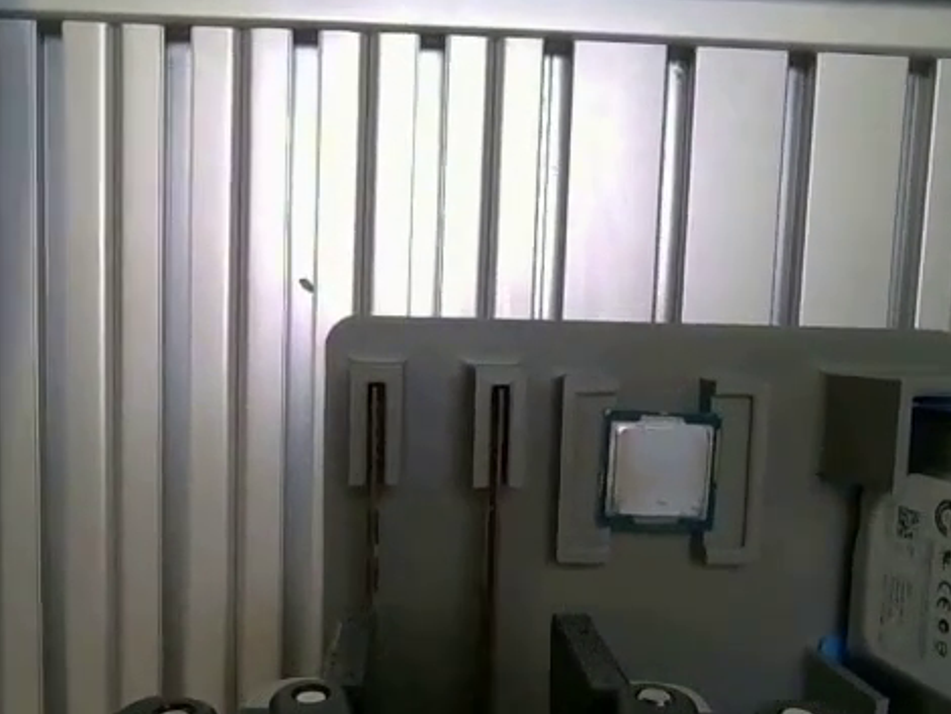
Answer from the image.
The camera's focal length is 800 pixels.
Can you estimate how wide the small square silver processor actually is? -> 3.3 centimetres
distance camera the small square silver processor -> 24.4 centimetres
